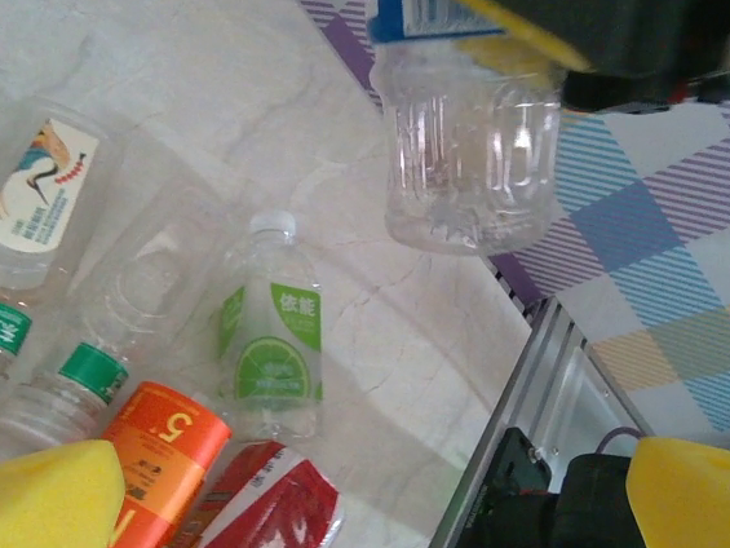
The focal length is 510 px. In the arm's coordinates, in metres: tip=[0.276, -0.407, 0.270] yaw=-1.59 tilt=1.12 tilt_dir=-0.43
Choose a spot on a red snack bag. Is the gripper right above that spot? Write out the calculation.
Red snack bag: at (255, 520)
Going straight down, the gripper lands at: (72, 526)
Error right in the image ≈ 0.071 m
Error up in the image ≈ 0.002 m
Image right, in the arm's axes = (cos(yaw), sin(yaw)) = (cos(-1.59), sin(-1.59)) = (-0.019, -1.000)
Image up, in the arm's axes = (-sin(yaw), cos(yaw)) = (1.000, -0.019)
Move = error right × image right + error up × image up = 0.071 × (-0.019, -1.000) + 0.002 × (1.000, -0.019) = (0.001, -0.071) m
Target = tip + move = (0.276, -0.407) + (0.001, -0.071) = (0.277, -0.478) m
Distance to move = √(0.001² + (-0.071)²) = 0.071 m
Lined up (within 0.02 m)? 0.071 ≥ 0.02, so no
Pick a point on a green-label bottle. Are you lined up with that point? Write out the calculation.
Green-label bottle: at (271, 350)
Going straight down, the gripper lands at: (72, 526)
Error right in the image ≈ 0.073 m
Error up in the image ≈ 0.095 m
Image right, in the arm's axes = (cos(yaw), sin(yaw)) = (cos(-1.59), sin(-1.59)) = (-0.019, -1.000)
Image up, in the arm's axes = (-sin(yaw), cos(yaw)) = (1.000, -0.019)
Move = error right × image right + error up × image up = 0.073 × (-0.019, -1.000) + 0.095 × (1.000, -0.019) = (0.094, -0.075) m
Target = tip + move = (0.276, -0.407) + (0.094, -0.075) = (0.370, -0.482) m
Distance to move = √(0.094² + (-0.075)²) = 0.120 m
Lined up (within 0.02 m)? 0.120 ≥ 0.02, so no
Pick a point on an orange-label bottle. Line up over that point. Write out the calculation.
Orange-label bottle: at (158, 468)
Going straight down, the gripper lands at: (72, 526)
Error right in the image ≈ 0.019 m
Error up in the image ≈ 0.023 m
Image right, in the arm's axes = (cos(yaw), sin(yaw)) = (cos(-1.59), sin(-1.59)) = (-0.019, -1.000)
Image up, in the arm's axes = (-sin(yaw), cos(yaw)) = (1.000, -0.019)
Move = error right × image right + error up × image up = 0.019 × (-0.019, -1.000) + 0.023 × (1.000, -0.019) = (0.023, -0.019) m
Target = tip + move = (0.276, -0.407) + (0.023, -0.019) = (0.299, -0.426) m
Distance to move = √(0.023² + (-0.019)²) = 0.030 m
Lined up before moving (within 0.02 m)? 0.030 ≥ 0.02, so no
